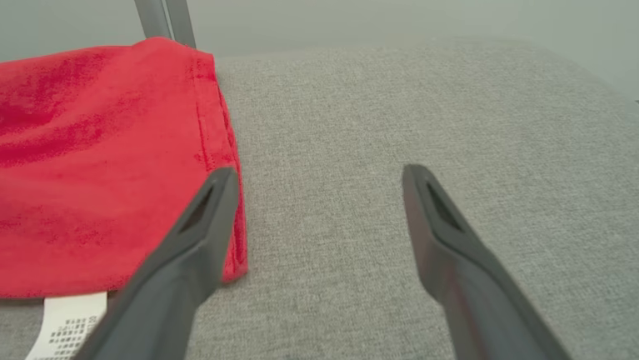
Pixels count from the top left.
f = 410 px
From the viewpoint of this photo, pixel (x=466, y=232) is 8.6 centimeters away.
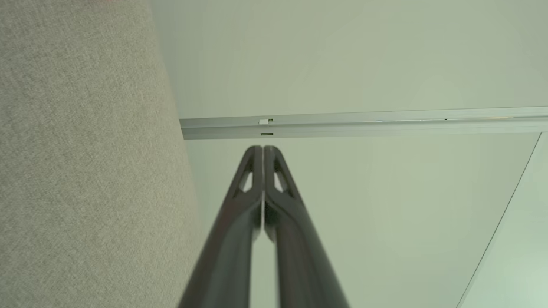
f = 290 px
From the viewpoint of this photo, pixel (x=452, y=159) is 81.0 centimeters away.
